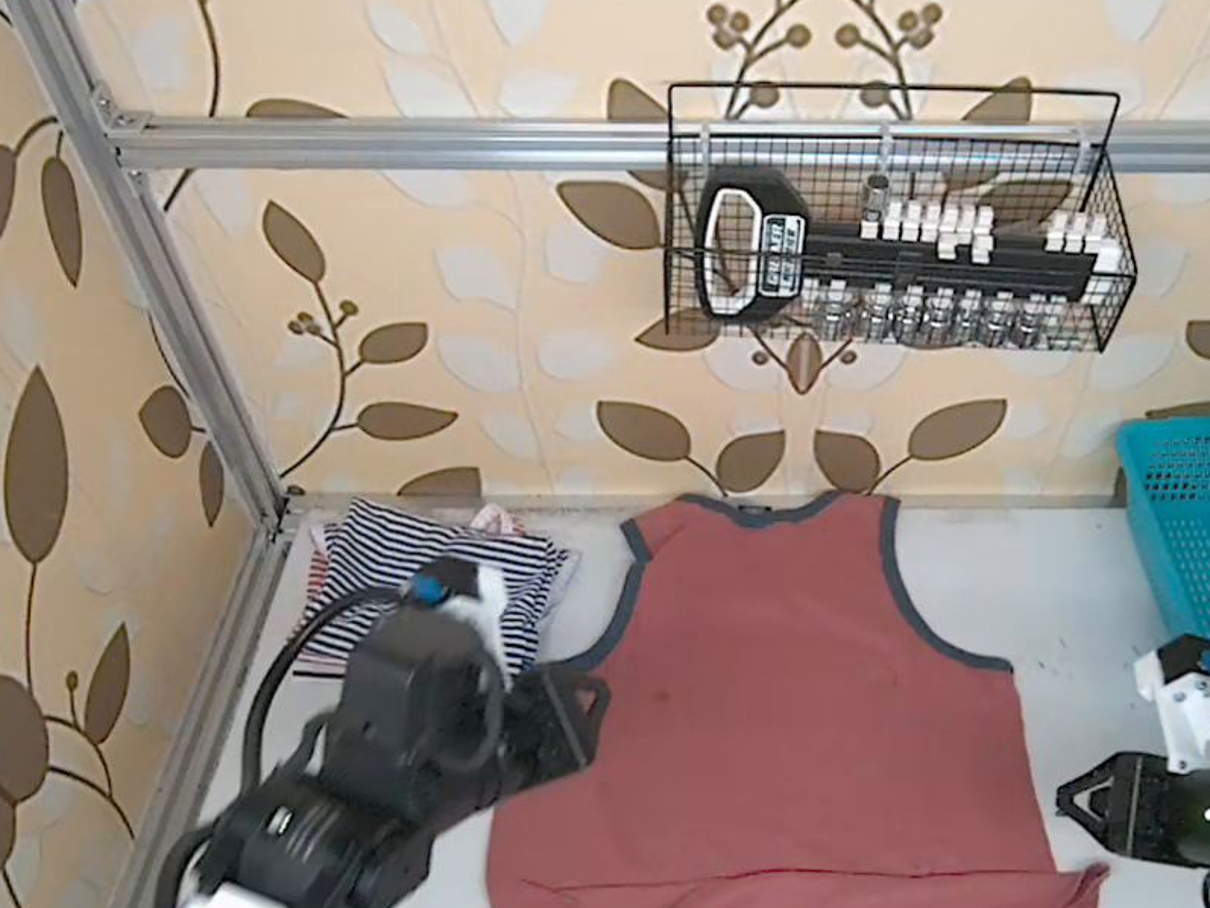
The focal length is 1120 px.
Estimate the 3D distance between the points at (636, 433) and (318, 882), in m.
0.783
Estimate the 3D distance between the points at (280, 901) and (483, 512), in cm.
72.6
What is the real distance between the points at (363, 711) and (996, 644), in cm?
72.9
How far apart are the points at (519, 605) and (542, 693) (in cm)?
43.2
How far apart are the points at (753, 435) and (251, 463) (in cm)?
54.0
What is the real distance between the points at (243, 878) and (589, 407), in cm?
75.7
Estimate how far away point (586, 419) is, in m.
1.182
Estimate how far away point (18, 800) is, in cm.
86.1
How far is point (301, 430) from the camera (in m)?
1.204
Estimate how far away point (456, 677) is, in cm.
55.3
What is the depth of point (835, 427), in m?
1.187
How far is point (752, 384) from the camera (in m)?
1.143
